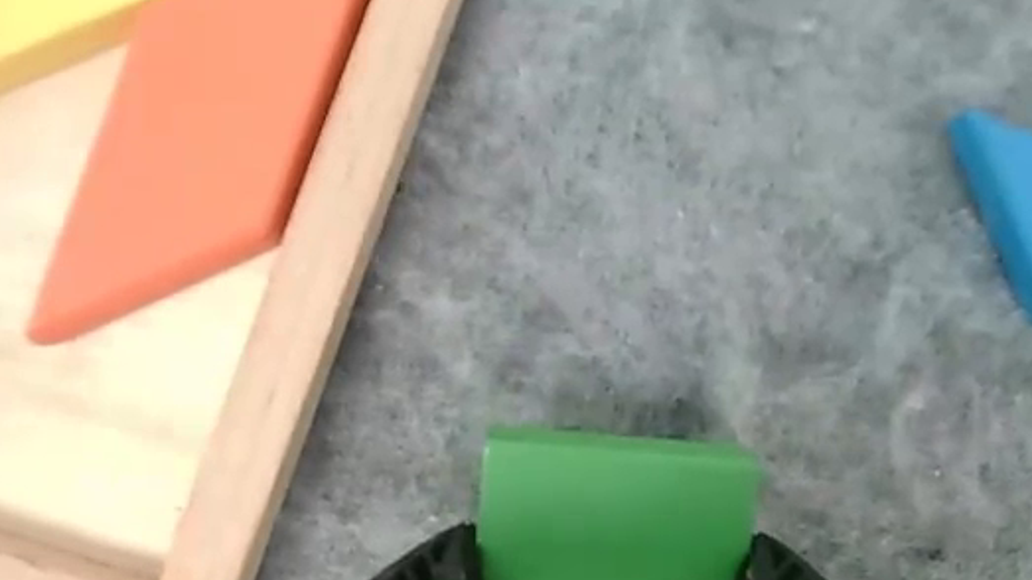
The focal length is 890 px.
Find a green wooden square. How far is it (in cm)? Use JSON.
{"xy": [614, 579], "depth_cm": 12.2}
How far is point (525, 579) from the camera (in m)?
0.12
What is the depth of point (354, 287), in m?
0.13
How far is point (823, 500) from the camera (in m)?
0.14
